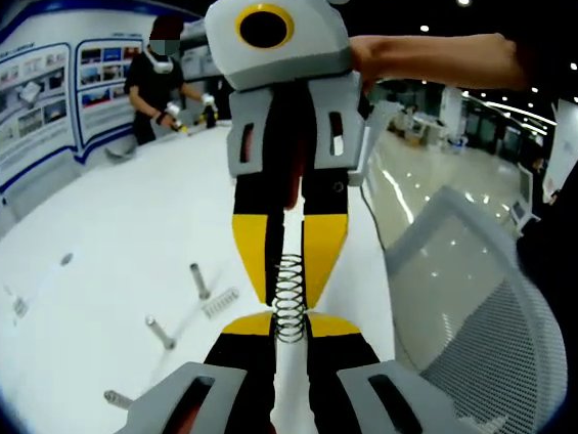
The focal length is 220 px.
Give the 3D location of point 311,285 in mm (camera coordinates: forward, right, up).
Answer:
(98, 11, -32)

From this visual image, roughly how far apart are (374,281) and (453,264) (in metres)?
0.125

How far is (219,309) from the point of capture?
0.249 m

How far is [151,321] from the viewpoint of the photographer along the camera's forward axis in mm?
164

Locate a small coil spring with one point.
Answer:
(291, 299)

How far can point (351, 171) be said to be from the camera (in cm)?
9.9

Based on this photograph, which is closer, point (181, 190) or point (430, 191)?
point (181, 190)

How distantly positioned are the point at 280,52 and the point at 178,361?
0.943 feet

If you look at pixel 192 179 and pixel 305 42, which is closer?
pixel 305 42

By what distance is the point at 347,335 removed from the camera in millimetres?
80

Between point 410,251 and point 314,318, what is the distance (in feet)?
0.920

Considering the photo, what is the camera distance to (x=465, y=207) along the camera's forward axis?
224mm

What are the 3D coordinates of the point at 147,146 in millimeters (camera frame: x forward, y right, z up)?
(976, -783, 385)

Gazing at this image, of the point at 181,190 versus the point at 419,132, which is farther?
the point at 419,132

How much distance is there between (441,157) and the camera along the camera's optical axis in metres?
3.983

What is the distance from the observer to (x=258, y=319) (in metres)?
0.095

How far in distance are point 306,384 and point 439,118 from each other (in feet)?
21.926

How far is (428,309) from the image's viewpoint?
0.818ft

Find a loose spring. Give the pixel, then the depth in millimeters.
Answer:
(221,303), 257 millimeters

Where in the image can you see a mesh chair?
[486, 299]
